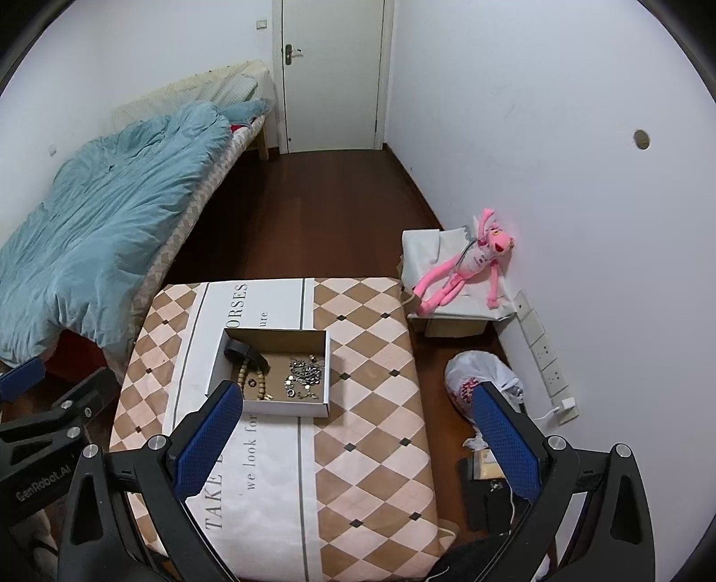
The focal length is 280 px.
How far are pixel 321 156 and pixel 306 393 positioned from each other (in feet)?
7.19

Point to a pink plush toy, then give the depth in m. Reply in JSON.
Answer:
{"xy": [465, 268], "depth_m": 0.889}

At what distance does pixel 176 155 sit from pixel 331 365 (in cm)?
102.8

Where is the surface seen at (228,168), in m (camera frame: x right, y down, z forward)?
(-0.614, -0.659, 1.117)

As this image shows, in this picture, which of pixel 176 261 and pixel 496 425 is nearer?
pixel 496 425

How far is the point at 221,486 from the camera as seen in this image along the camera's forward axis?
30.8 cm

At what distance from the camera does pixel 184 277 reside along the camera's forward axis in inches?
45.87

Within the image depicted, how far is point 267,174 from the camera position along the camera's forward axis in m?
1.86

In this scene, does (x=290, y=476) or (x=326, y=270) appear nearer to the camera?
(x=290, y=476)

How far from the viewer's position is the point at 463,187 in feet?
3.44

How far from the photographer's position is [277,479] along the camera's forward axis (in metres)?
0.33

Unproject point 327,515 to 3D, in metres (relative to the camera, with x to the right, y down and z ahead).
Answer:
(-0.039, 0.291, 0.300)

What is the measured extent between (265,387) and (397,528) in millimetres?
301

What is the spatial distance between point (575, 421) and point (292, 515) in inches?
27.73

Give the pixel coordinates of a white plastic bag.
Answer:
(474, 380)

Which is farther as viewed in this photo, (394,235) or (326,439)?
(394,235)

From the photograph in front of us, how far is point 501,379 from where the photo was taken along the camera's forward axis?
2.356ft

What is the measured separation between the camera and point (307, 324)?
50.3 cm

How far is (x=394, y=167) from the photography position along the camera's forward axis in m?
2.00
